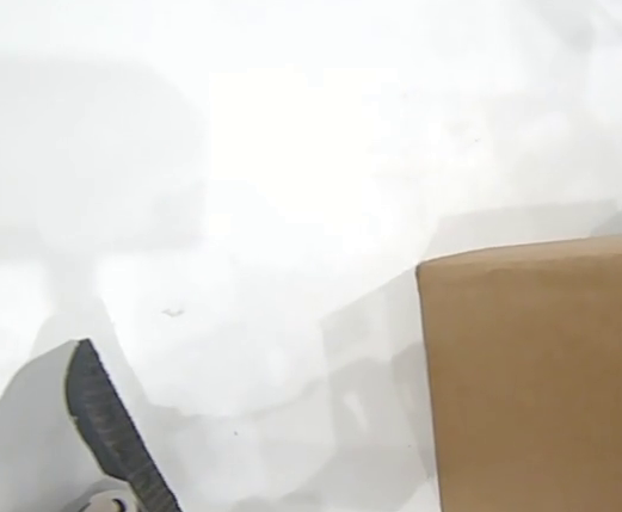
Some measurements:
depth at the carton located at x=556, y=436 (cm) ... 11.5
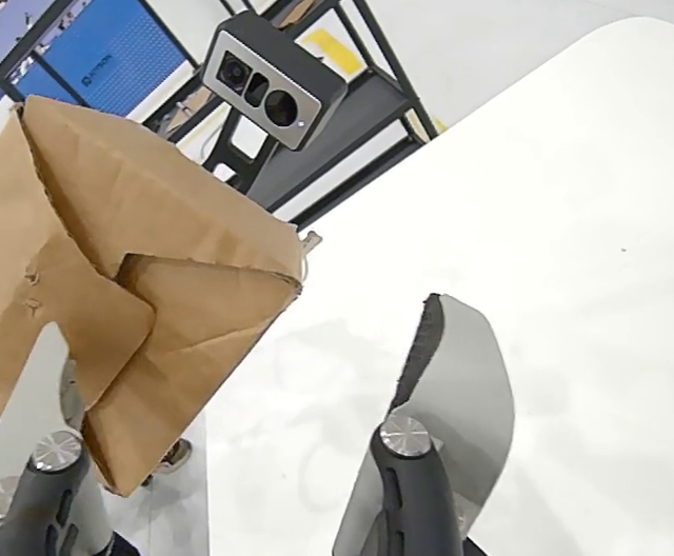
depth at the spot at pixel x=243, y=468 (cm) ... 46.8
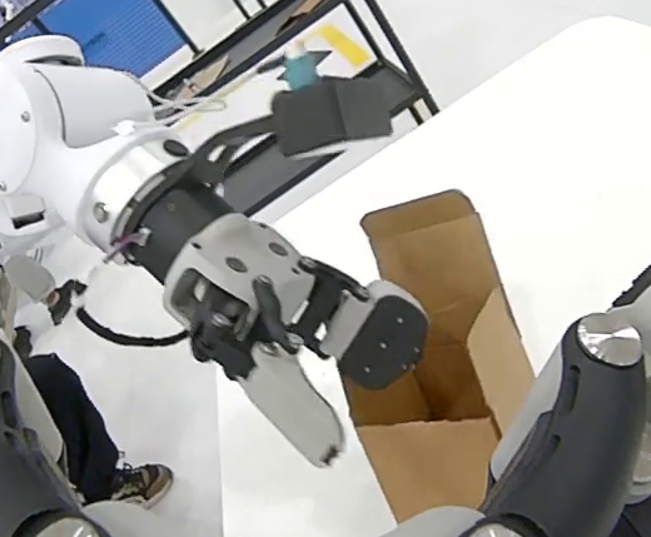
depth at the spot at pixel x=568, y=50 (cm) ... 69.5
